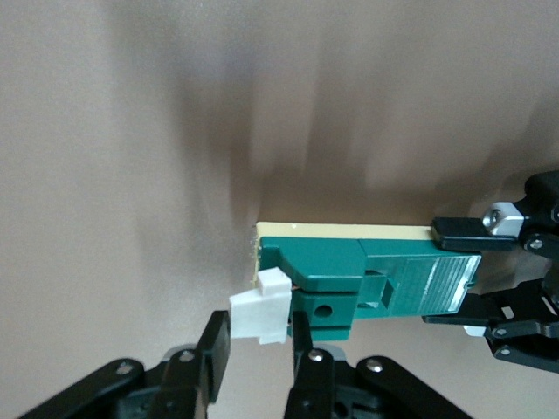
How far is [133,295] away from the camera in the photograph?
0.196 meters

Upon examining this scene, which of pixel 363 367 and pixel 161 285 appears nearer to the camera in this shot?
pixel 363 367

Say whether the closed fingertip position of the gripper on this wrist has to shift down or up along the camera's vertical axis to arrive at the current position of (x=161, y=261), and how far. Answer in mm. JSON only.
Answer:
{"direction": "up", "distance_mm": 32}

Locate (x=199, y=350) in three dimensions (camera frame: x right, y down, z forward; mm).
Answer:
(-30, 51, 123)

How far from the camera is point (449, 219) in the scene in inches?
7.24

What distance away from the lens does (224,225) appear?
0.182 m

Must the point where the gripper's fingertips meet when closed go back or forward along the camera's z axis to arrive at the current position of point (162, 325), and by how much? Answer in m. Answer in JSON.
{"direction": "forward", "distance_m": 0.045}

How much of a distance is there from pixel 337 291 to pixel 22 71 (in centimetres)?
16.5

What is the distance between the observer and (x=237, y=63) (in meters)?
0.146

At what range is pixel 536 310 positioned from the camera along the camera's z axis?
0.194 metres

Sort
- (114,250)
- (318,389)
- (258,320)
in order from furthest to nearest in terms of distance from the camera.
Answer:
(114,250) → (258,320) → (318,389)

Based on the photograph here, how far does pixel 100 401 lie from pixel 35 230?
11.4cm

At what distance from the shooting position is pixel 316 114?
0.528 ft

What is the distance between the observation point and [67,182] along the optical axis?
162mm

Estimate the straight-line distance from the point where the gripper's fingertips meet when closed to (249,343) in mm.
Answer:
69

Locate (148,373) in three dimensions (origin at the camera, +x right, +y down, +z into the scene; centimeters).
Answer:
(-4.6, 5.6, 11.6)

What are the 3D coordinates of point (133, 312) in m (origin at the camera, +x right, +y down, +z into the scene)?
(-0.089, 0.061, 0.202)

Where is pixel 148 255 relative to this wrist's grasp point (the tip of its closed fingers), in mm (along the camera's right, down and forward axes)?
(-62, -35, 21)

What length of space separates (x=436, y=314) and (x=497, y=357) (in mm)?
57

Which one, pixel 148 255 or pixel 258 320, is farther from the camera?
pixel 148 255

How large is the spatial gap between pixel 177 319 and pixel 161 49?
15.1cm

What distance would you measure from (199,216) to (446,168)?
13.6cm

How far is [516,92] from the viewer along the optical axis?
6.60 inches

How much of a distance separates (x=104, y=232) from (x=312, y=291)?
11.2cm

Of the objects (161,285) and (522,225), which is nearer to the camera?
(522,225)

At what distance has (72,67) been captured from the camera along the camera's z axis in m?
0.140

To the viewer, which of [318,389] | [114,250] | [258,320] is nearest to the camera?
[318,389]
